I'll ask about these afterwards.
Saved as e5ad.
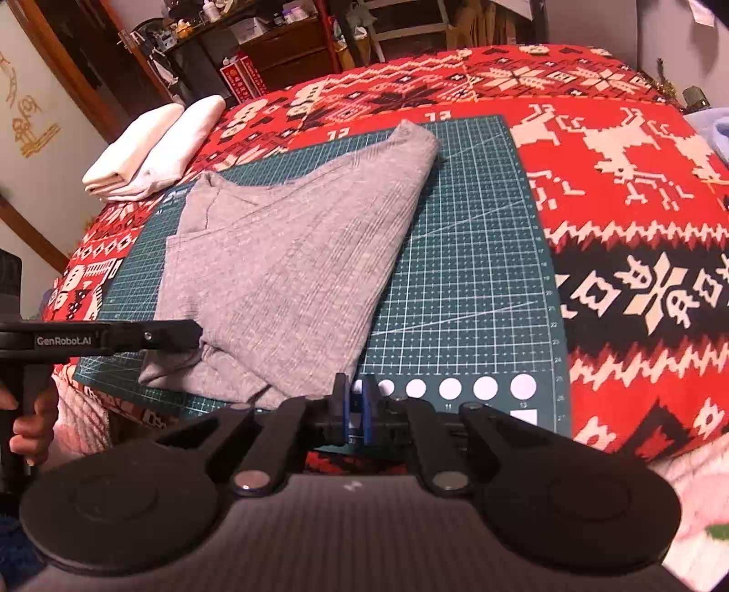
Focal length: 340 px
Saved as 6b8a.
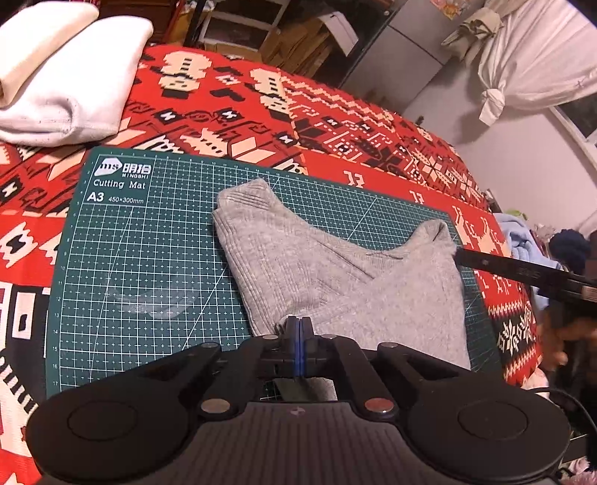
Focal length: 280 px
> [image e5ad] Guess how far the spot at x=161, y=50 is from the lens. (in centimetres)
147.4 centimetres.
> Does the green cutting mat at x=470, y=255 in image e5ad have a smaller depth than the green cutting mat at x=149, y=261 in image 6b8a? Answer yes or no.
No.
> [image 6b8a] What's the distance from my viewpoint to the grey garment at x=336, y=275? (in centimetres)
20.0 centimetres.
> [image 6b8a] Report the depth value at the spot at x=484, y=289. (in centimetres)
34.1 centimetres.
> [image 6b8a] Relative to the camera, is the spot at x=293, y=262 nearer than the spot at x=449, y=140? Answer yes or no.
Yes.
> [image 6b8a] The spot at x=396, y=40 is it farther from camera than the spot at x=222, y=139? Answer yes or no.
Yes.
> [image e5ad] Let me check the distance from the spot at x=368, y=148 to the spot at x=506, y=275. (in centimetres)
15.1 centimetres.
